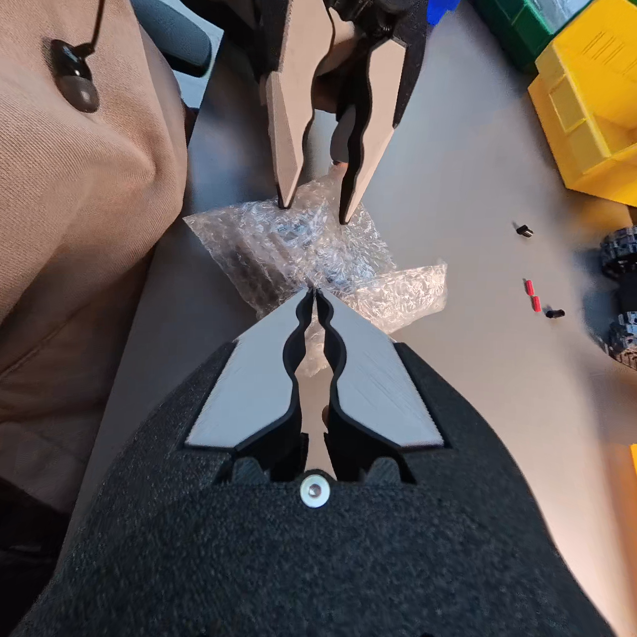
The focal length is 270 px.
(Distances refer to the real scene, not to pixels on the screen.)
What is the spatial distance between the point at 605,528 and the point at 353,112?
14.76 inches

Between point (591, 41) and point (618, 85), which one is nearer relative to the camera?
point (591, 41)

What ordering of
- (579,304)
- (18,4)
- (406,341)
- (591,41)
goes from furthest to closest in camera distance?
(591,41) > (579,304) > (406,341) > (18,4)

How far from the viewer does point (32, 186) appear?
0.092m

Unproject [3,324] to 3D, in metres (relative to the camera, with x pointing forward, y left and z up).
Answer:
(0.116, 0.137, -0.003)

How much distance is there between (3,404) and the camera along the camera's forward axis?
4.87 inches

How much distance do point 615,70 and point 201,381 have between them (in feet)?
2.235

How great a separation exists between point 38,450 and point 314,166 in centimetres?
25.8

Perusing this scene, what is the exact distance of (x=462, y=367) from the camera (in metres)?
0.219

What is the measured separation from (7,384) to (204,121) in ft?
0.693

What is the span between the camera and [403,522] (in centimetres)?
4.7

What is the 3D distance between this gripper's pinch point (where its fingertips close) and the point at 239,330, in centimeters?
5.9

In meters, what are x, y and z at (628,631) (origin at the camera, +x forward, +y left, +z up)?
(0.197, -0.229, -0.230)

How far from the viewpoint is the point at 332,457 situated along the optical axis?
0.167 m

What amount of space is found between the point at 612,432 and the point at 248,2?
1.654 feet

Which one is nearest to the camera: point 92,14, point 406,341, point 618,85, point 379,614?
point 379,614

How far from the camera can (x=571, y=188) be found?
0.353 meters

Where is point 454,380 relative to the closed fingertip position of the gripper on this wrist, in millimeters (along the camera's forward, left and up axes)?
(61, -108, -64)

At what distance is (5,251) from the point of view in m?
0.094

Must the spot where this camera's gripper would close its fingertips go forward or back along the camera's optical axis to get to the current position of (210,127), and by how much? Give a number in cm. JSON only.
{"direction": "forward", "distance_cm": 5.8}

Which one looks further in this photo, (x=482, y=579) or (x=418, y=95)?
(x=418, y=95)

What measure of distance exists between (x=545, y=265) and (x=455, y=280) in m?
0.137

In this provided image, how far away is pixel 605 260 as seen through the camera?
0.317 m

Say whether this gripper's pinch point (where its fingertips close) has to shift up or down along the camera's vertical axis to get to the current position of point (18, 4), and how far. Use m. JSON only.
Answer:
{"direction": "up", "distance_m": 0.097}

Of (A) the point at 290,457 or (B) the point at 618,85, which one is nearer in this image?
(A) the point at 290,457

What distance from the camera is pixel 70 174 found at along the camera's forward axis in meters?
0.104

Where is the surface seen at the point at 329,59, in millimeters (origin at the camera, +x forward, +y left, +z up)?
(165, -7, 160)
